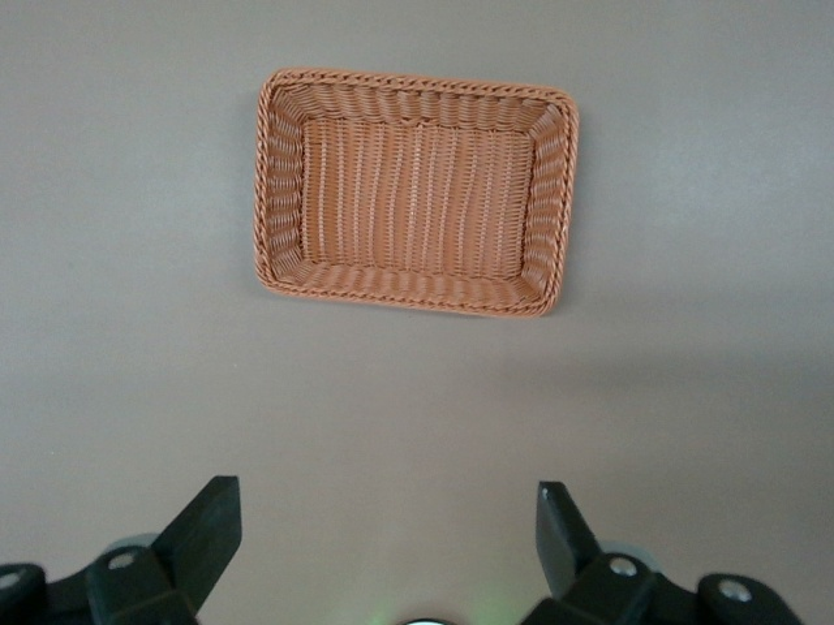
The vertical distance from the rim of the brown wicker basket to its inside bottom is 6 cm.
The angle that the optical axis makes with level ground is 81 deg.
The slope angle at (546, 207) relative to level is 67 deg.
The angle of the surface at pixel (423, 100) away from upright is 24 deg.
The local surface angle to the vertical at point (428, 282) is 29 deg.
